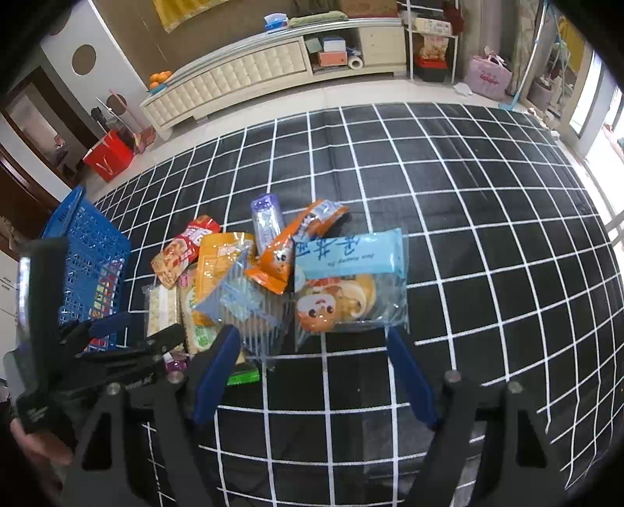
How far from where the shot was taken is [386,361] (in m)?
0.164

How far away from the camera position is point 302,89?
116.4cm

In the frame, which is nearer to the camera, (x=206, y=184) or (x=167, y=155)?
(x=206, y=184)

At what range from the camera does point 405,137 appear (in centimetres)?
25.3

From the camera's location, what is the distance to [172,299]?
21.2cm

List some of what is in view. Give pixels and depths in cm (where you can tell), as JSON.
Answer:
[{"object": "orange packet", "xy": [289, 250], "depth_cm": 17.4}, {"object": "blue cartoon bread bag", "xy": [351, 289], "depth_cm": 15.7}, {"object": "red box", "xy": [109, 160]}, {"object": "cream low cabinet", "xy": [242, 78], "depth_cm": 105.0}]

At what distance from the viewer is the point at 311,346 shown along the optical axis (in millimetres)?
182

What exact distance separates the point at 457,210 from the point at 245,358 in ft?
0.776

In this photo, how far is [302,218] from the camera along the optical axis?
0.191 metres

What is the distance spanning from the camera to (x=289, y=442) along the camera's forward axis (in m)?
0.151

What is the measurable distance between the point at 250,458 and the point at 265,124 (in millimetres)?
425

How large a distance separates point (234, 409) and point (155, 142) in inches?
79.95

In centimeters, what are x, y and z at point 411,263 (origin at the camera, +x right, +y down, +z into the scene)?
(8.2, -0.1, 19.1)

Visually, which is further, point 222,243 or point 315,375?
point 222,243

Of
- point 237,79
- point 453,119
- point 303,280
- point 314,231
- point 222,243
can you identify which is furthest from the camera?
point 237,79

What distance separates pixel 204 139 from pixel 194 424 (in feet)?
4.867

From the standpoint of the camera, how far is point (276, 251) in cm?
17.4

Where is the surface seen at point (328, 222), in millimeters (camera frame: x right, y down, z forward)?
(13, -35, 203)
